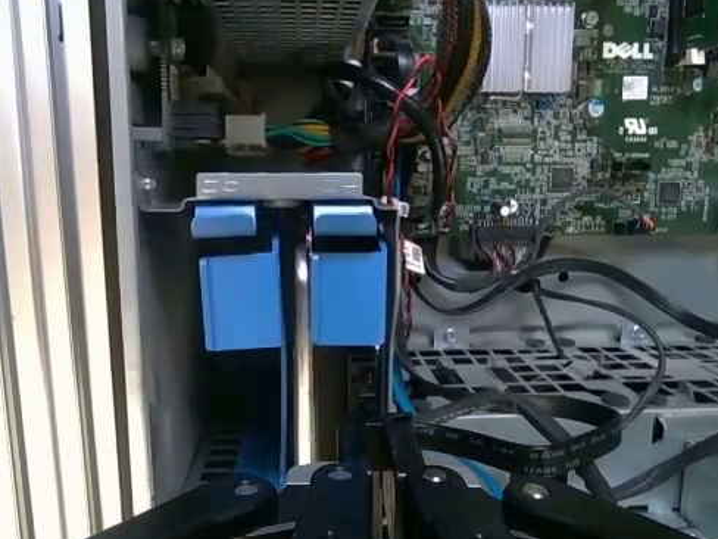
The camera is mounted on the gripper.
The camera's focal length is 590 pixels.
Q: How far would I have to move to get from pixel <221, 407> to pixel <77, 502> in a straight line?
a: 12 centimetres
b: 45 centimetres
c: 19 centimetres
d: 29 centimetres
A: a
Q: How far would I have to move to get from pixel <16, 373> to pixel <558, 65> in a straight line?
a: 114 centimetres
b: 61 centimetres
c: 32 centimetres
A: c
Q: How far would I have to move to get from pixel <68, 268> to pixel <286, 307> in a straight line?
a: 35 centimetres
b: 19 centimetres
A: b
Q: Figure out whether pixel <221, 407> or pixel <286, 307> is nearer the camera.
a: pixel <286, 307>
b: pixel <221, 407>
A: a
